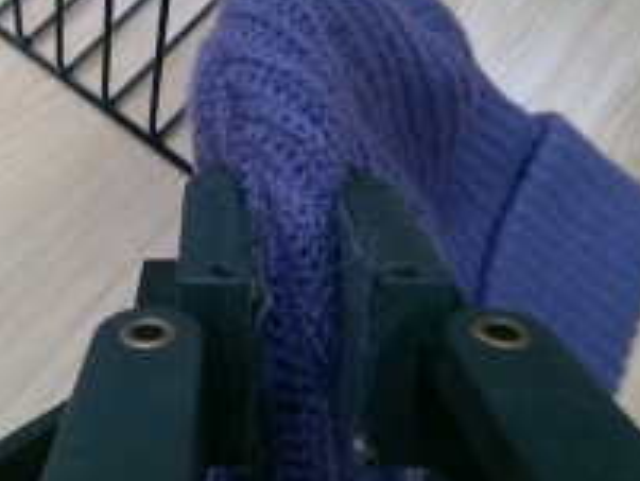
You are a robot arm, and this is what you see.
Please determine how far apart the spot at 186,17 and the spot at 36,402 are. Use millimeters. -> 187
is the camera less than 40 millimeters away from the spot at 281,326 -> No.
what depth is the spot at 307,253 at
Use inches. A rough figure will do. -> 4
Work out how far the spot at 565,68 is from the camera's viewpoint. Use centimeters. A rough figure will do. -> 30
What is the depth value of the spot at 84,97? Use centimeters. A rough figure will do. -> 30
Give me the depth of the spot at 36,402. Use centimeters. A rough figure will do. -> 25
